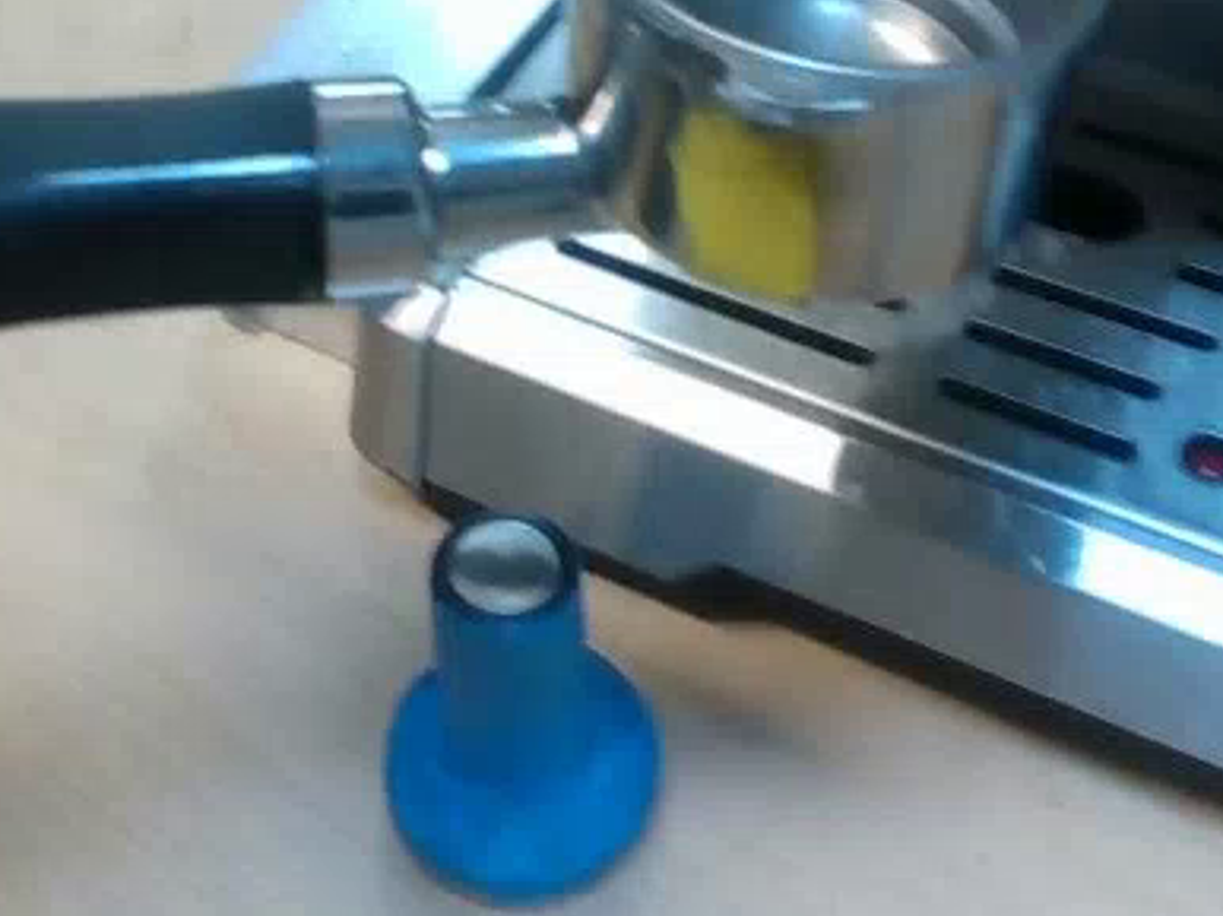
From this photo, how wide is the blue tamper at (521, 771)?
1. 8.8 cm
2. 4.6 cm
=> 2
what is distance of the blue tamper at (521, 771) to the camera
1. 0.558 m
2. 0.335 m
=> 2
